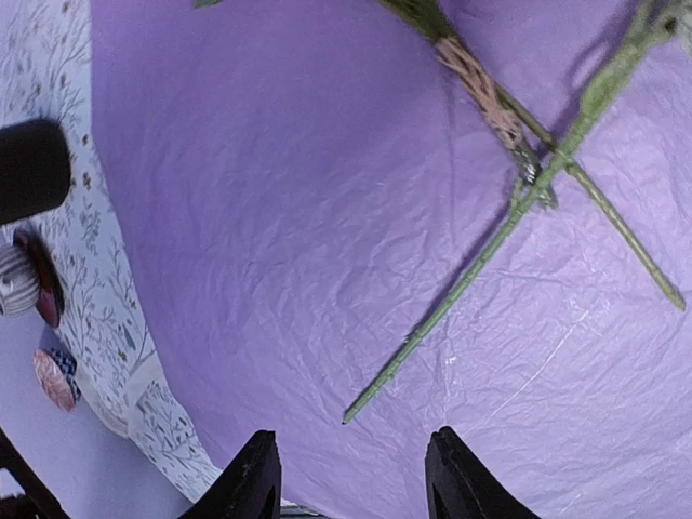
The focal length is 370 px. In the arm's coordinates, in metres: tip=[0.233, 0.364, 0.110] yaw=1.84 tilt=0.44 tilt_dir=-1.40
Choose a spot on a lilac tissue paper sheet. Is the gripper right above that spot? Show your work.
Lilac tissue paper sheet: pixel (308, 175)
Where the gripper would land: (435, 292)
Gap right in the image ~ -0.066 m
Gap up in the image ~ 0.053 m
Image right, in the arm's axes = (cos(yaw), sin(yaw)) = (cos(1.84), sin(1.84)) = (-0.266, 0.964)
Image up, in the arm's axes = (-sin(yaw), cos(yaw)) = (-0.964, -0.266)
Move = gap right * image right + gap up * image up = -0.066 * (-0.266, 0.964) + 0.053 * (-0.964, -0.266) = (-0.034, -0.078) m
Target = tip + move = (0.233, 0.364) + (-0.034, -0.078) = (0.199, 0.286) m
Distance to move = sqrt((-0.034)**2 + (-0.078)**2) = 0.085 m
Lined up (within 0.02 m)? 0.085 >= 0.02, so no
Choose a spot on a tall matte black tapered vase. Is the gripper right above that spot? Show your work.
Tall matte black tapered vase: pixel (35, 154)
Where the gripper would land: (435, 292)
Gap right in the image ~ -0.340 m
Gap up in the image ~ 0.084 m
Image right, in the arm's axes = (cos(yaw), sin(yaw)) = (cos(1.84), sin(1.84)) = (-0.266, 0.964)
Image up, in the arm's axes = (-sin(yaw), cos(yaw)) = (-0.964, -0.266)
Move = gap right * image right + gap up * image up = -0.340 * (-0.266, 0.964) + 0.084 * (-0.964, -0.266) = (0.009, -0.350) m
Target = tip + move = (0.233, 0.364) + (0.009, -0.350) = (0.242, 0.014) m
Distance to move = sqrt(0.009**2 + (-0.350)**2) = 0.350 m
Lined up (within 0.02 m)? 0.350 >= 0.02, so no
